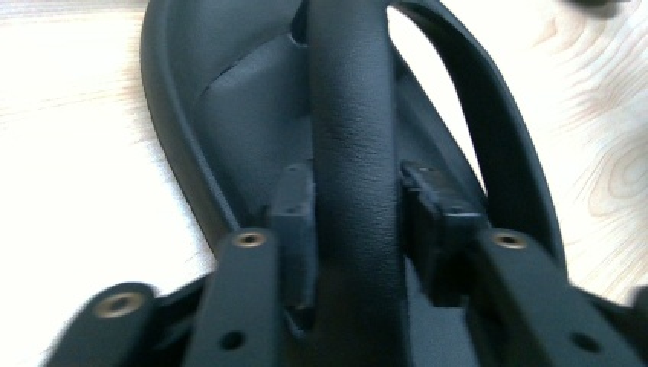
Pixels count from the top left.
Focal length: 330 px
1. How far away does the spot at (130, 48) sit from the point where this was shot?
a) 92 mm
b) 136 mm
b
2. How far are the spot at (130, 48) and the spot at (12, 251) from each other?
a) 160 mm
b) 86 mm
b
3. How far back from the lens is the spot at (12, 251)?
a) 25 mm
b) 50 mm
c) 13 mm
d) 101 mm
d
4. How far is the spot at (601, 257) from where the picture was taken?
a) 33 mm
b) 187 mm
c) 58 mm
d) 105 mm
b
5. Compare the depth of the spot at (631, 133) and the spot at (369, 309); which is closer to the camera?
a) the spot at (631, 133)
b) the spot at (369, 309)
b
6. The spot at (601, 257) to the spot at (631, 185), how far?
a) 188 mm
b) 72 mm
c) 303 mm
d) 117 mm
b
